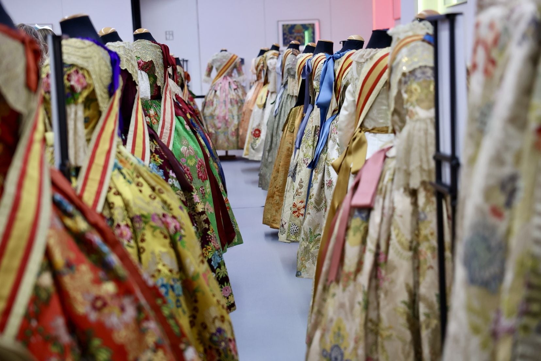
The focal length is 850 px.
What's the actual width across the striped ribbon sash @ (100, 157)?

Around 0.4 ft, I'd say.

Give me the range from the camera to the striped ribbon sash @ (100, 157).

I'd estimate 11.3 ft.

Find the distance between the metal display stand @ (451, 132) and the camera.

9.9 ft.

